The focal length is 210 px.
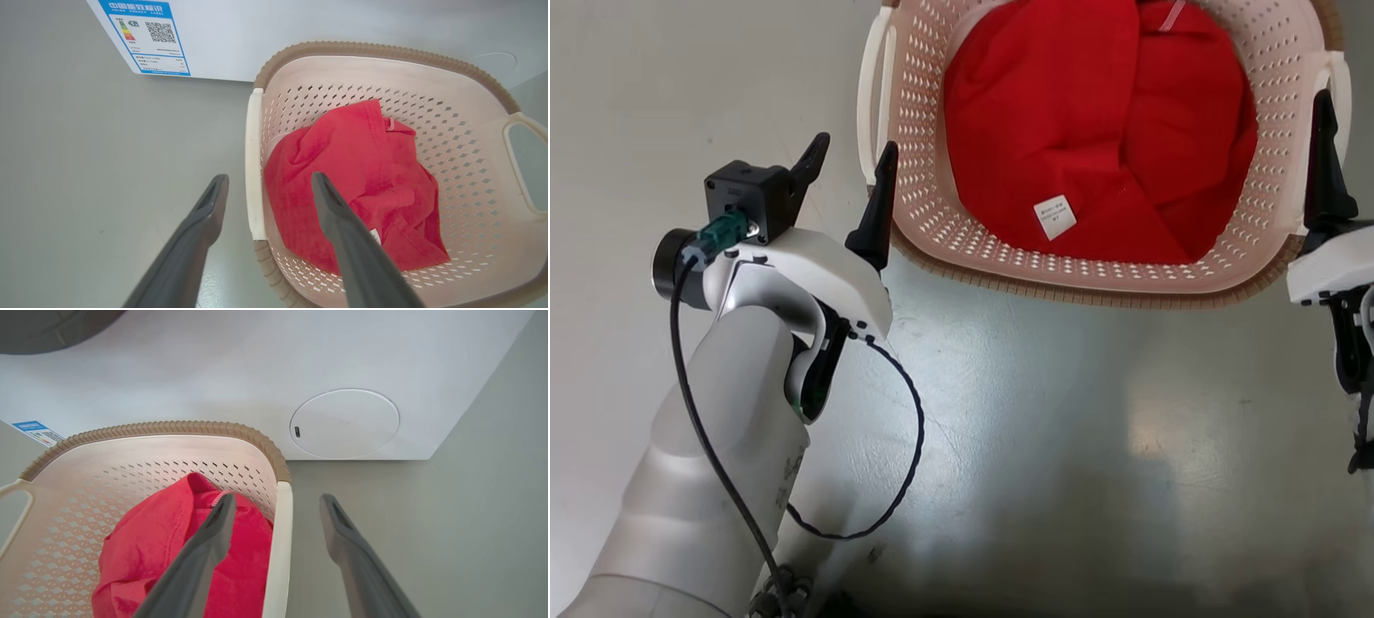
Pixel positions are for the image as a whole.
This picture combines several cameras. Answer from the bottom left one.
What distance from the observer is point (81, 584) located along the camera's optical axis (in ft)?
0.778

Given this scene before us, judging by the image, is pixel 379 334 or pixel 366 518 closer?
pixel 379 334

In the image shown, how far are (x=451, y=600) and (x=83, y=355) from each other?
46.1 cm

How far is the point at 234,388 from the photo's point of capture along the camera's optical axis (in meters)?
0.242

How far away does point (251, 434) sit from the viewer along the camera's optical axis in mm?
178

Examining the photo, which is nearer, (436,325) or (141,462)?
(436,325)

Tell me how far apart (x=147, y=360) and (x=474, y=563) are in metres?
0.409

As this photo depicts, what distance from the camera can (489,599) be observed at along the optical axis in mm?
203

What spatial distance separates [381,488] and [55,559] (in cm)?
39.5

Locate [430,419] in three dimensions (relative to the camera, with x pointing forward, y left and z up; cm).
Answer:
(24.9, -18.9, 7.2)

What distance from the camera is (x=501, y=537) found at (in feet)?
0.741

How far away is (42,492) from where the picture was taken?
0.703 ft

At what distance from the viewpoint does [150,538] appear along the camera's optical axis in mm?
202

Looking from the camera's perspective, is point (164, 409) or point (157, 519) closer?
point (157, 519)

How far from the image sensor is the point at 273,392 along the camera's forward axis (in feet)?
0.798

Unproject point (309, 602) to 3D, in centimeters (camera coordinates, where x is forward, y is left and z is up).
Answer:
(23.8, -4.1, -13.8)

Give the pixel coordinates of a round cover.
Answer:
(344, 423)

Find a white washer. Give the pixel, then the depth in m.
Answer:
[214, 374], 0.227 m

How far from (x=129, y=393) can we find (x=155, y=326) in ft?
0.361
